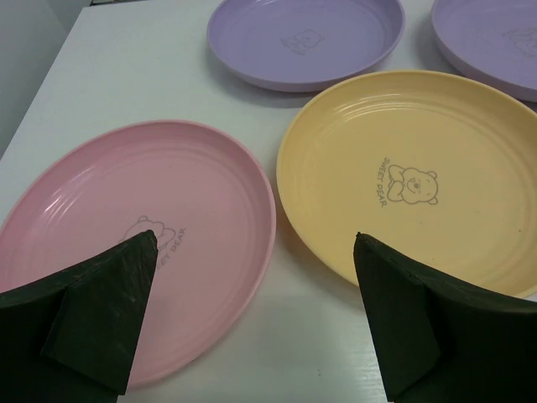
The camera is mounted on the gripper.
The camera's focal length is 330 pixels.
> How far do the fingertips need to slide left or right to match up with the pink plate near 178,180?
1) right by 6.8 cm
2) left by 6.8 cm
2) left by 6.8 cm
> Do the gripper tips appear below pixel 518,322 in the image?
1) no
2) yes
1) no
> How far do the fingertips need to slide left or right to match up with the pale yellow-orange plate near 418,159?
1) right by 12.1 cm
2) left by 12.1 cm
1) right by 12.1 cm
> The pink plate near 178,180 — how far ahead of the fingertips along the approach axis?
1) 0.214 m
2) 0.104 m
2) 0.104 m
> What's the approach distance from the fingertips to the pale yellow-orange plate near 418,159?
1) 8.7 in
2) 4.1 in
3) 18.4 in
2) 4.1 in
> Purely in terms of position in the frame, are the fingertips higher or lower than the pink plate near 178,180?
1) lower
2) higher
1) lower
